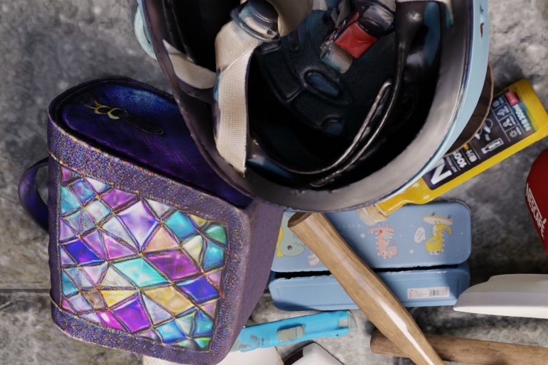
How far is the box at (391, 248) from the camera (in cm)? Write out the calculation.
Edge pixels: (274, 260), (470, 251)
Physical size ~ 19.8 cm
Size in the image = sqrt((470 - 274)**2 + (260 - 251)**2) = 196 px
Focal length ~ 650 px
Distance from the camera = focal length * physical size / size in the image = 650 * 19.8 / 196 = 65.7 cm
